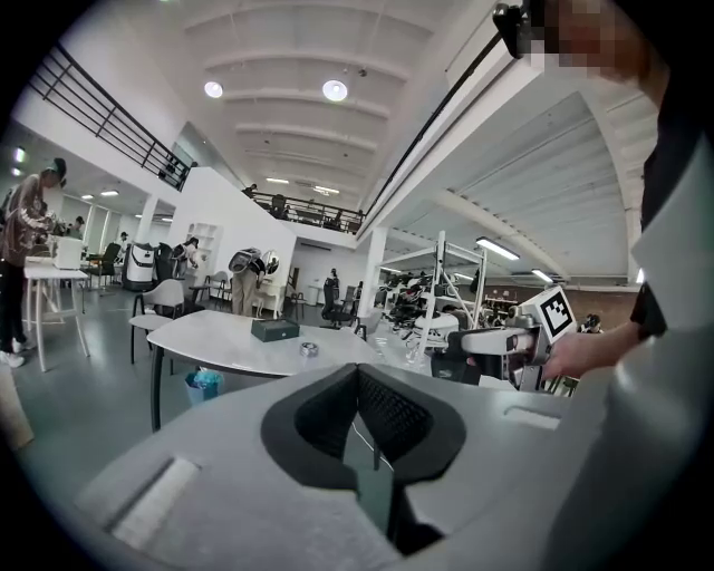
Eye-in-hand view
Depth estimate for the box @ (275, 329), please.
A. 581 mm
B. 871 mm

B

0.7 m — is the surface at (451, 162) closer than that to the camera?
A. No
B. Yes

A

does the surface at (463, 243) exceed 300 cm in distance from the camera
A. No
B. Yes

B

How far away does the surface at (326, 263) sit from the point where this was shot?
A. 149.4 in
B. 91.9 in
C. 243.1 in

C

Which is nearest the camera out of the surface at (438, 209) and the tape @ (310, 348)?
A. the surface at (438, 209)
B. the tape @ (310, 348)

B

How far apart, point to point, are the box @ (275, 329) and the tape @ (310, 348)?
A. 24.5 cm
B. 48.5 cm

A

